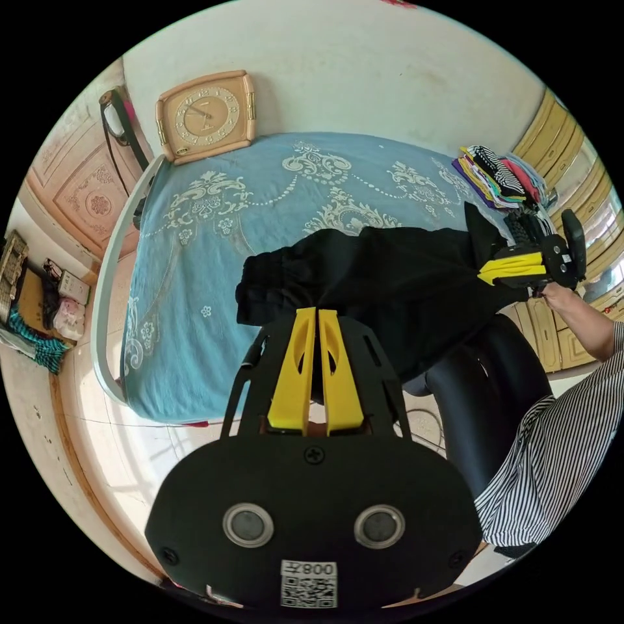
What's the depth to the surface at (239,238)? 40.0 cm
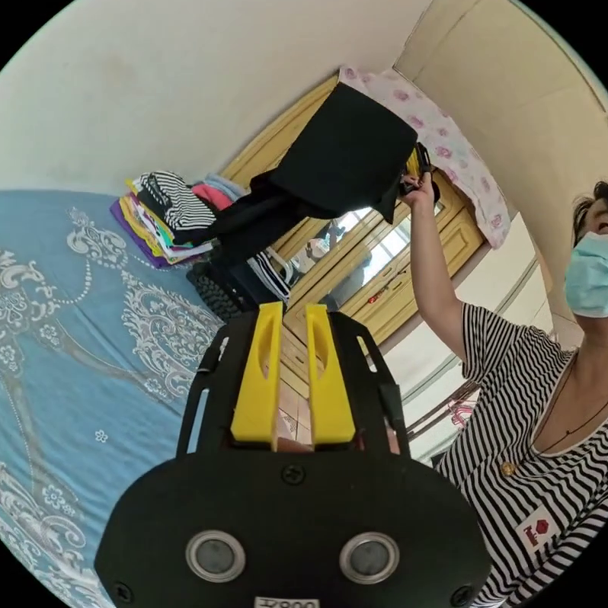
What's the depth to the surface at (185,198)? 78.2 cm
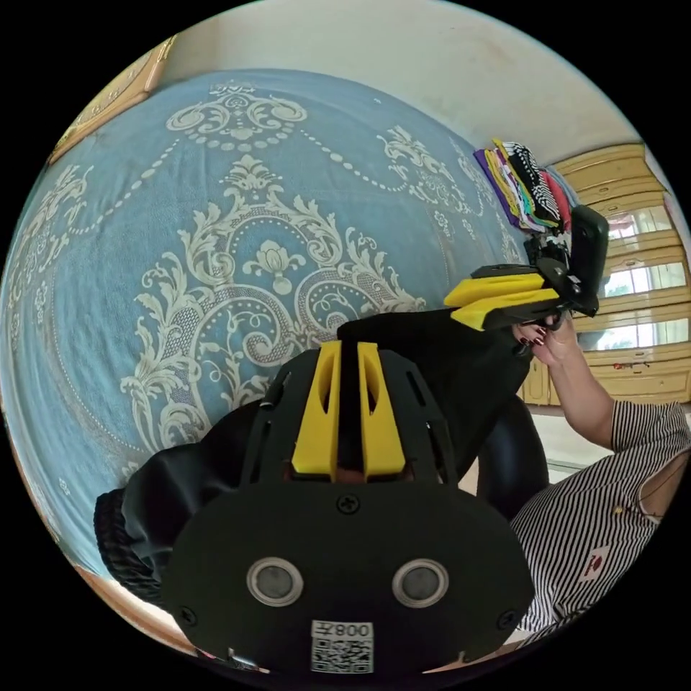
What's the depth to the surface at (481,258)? 38.9 cm
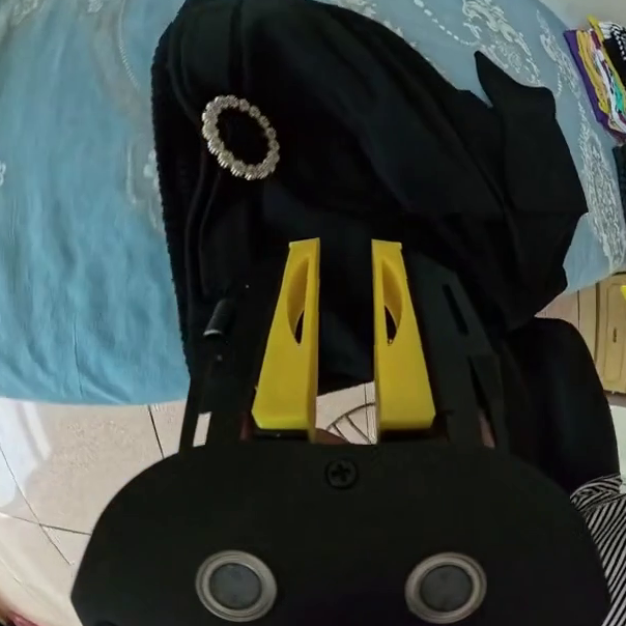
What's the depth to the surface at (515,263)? 32.5 cm
